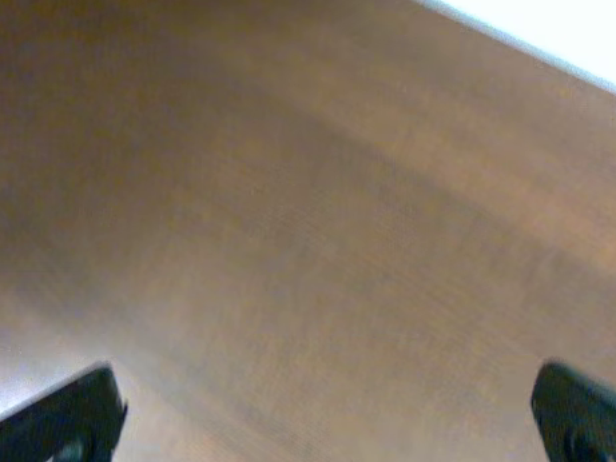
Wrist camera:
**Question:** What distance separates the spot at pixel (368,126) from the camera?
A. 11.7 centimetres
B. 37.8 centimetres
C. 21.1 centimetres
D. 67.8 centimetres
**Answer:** B. 37.8 centimetres

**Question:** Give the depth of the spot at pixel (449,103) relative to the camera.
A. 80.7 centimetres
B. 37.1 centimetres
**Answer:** B. 37.1 centimetres

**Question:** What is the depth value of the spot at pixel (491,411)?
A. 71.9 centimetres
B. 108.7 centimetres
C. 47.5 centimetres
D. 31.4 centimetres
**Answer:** D. 31.4 centimetres

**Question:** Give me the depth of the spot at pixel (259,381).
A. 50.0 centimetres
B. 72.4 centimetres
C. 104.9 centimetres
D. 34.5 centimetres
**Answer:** D. 34.5 centimetres

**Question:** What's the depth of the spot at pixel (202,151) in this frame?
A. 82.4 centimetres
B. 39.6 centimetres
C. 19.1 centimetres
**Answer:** B. 39.6 centimetres

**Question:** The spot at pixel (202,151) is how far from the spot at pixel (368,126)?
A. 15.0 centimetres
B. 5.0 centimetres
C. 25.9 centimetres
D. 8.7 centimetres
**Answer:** A. 15.0 centimetres

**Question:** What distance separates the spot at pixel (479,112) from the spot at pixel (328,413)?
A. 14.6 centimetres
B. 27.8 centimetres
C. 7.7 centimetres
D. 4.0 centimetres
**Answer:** B. 27.8 centimetres

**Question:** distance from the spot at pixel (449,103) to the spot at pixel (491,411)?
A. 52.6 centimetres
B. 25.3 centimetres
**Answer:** B. 25.3 centimetres

